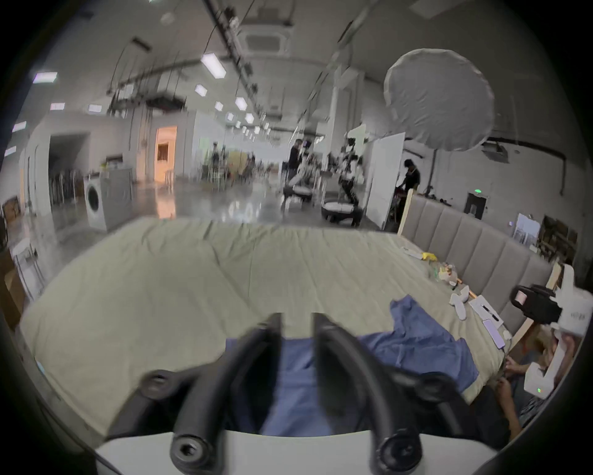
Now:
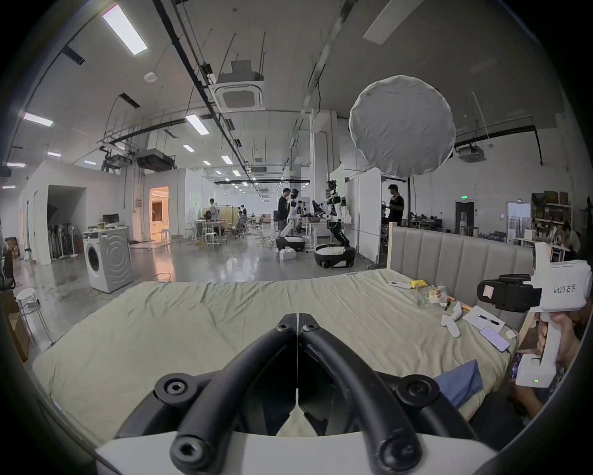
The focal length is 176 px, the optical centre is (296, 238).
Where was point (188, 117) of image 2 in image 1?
[204, 57]
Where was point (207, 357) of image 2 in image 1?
[207, 299]
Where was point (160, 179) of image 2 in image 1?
[169, 120]
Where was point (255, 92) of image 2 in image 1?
[281, 38]
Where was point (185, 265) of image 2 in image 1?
[188, 204]
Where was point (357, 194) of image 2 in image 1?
[373, 157]
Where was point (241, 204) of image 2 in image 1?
[250, 151]
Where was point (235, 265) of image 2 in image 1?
[237, 209]
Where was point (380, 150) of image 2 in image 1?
[413, 114]
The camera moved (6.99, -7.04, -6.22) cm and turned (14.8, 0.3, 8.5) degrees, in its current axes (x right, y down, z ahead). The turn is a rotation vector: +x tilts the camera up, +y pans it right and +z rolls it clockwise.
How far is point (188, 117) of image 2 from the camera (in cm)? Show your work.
Same point in image 1: (204, 57)
Lens distortion: too large to triangulate
Estimated depth ~ 302.7 cm
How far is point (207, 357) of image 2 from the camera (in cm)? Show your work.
Same point in image 1: (207, 299)
Lens distortion: too large to triangulate
Estimated depth ~ 43.2 cm
